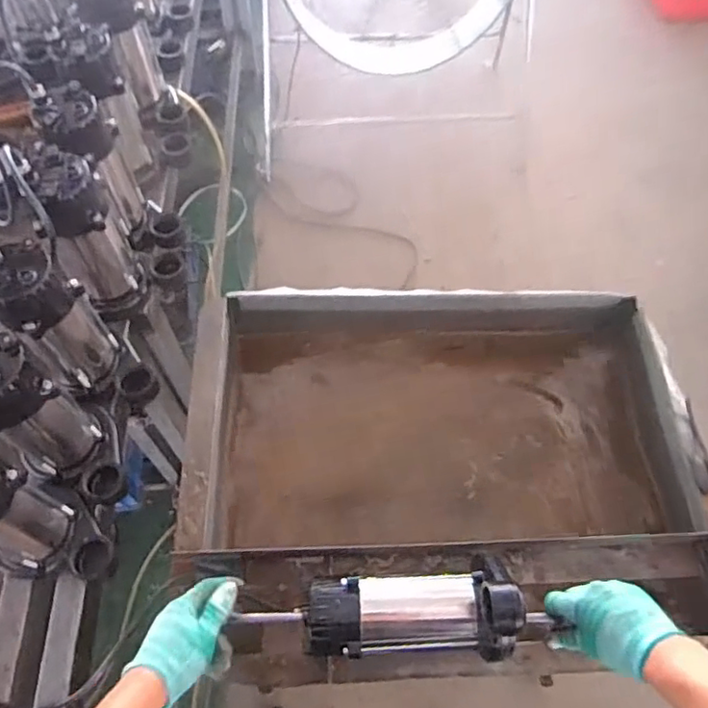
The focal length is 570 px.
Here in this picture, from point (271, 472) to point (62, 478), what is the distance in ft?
1.027

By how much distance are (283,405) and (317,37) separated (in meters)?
1.520

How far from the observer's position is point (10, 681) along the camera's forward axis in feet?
2.078

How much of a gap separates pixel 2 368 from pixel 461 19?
192.9 centimetres

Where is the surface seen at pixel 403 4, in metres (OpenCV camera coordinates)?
(0.169, -1.159, 2.064)

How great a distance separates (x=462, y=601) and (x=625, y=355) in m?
0.571

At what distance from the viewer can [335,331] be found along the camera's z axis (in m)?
1.011

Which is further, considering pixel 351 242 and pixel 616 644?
pixel 351 242

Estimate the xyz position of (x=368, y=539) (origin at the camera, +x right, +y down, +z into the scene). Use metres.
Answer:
(0.026, 0.320, 0.951)

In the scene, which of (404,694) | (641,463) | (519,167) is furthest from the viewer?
(519,167)

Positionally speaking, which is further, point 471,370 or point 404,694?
point 404,694

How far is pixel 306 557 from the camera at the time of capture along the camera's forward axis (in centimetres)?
72.1

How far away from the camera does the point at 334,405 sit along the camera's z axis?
39.06 inches

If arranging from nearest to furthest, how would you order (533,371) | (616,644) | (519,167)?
(616,644), (533,371), (519,167)

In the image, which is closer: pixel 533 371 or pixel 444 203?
pixel 533 371

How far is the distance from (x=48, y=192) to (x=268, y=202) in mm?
1499

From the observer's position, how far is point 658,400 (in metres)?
0.880

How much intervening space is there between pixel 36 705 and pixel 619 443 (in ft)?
2.942

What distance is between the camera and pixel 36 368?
0.619m

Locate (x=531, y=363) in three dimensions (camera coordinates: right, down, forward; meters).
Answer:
(0.314, 0.020, 1.007)

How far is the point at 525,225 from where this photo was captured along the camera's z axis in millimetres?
2184

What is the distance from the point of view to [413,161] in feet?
6.985

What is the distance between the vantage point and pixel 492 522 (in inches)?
37.32
